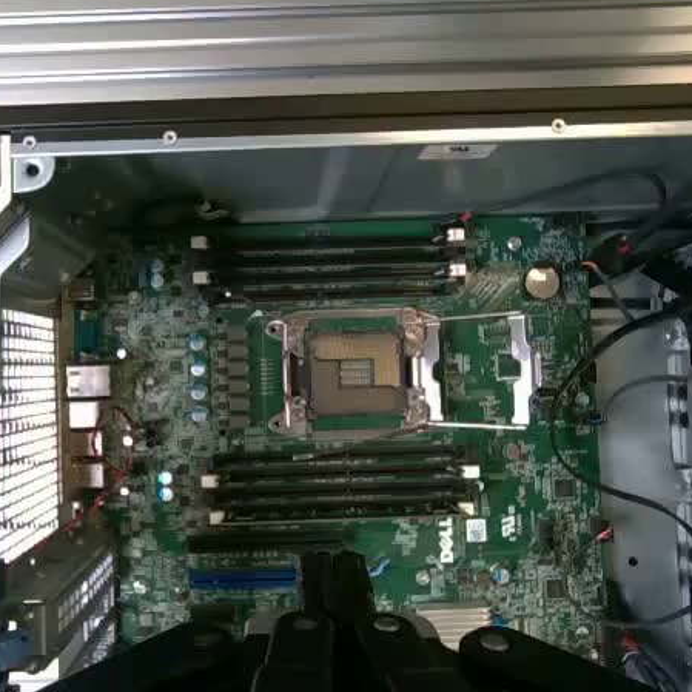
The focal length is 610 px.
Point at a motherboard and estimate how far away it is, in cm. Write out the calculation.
Location: (322, 387)
Edges: (77, 438), (547, 438)
Apparent span = 547 - 77 = 470 px
True span ≈ 27.2 cm
Depth = focal length × true span / apparent span = 610 × 27.2 / 470 = 35.3 cm
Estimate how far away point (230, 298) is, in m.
0.360
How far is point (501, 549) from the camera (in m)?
0.353
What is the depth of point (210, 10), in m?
0.394
